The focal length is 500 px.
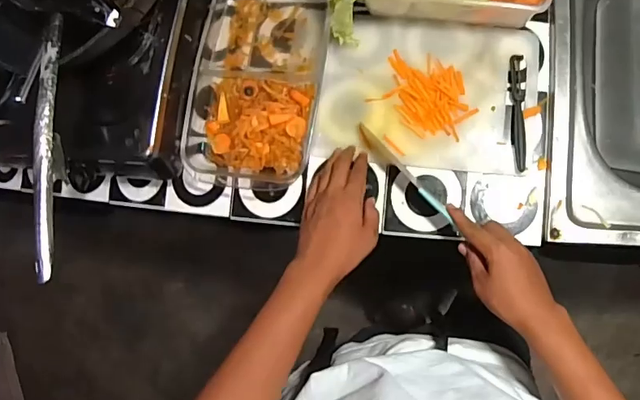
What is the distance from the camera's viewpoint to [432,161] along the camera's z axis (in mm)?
610

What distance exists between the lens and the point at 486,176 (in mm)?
596

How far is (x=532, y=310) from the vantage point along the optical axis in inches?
18.14

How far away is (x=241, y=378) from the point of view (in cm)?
44.1

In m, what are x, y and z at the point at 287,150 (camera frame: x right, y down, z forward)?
(-0.041, -0.061, 0.629)

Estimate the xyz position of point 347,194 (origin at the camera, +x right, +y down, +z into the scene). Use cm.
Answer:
(3.1, -0.6, 55.9)

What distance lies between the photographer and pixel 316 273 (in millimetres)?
512

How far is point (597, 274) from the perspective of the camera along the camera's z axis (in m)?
1.34

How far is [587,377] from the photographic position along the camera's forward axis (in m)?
0.41

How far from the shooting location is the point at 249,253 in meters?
1.45

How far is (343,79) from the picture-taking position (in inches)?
24.93

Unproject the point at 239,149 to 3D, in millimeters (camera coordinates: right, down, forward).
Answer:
(-104, -64, 638)
